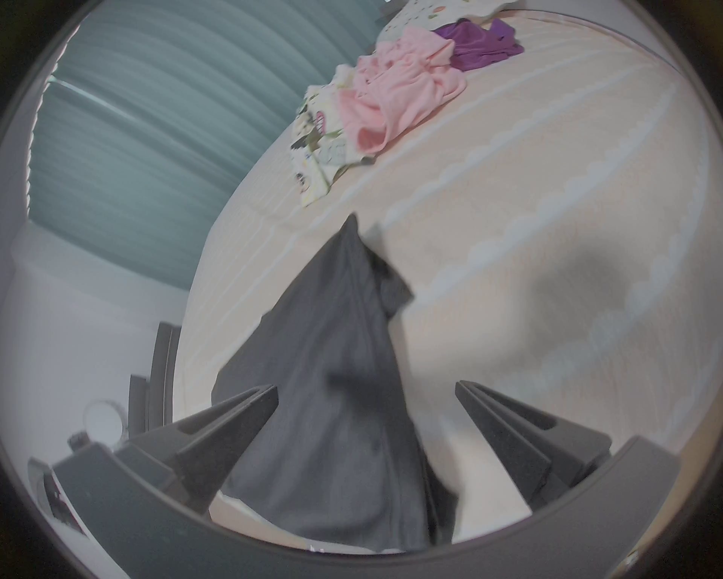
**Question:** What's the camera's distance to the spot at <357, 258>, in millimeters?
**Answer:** 144 mm

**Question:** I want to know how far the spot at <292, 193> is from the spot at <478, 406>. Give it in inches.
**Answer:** 14.9 in

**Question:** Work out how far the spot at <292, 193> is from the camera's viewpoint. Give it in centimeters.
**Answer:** 31.9 cm

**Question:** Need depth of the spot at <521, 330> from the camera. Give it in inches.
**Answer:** 3.3 in

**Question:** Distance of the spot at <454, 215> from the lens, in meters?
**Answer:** 0.127 m

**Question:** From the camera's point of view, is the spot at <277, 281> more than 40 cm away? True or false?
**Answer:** false

